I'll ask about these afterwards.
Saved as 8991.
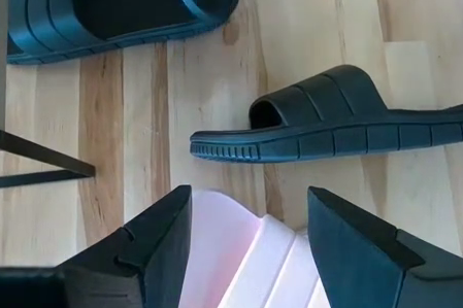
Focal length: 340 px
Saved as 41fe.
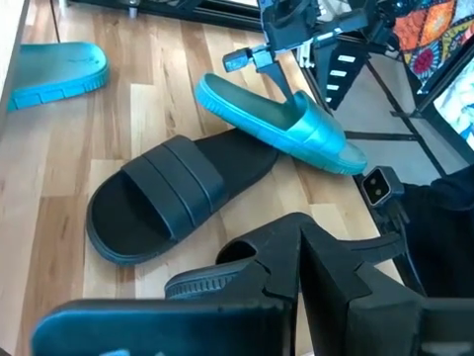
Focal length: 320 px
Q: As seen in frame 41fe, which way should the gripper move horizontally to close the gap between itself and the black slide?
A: left
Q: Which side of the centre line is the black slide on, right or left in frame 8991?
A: right
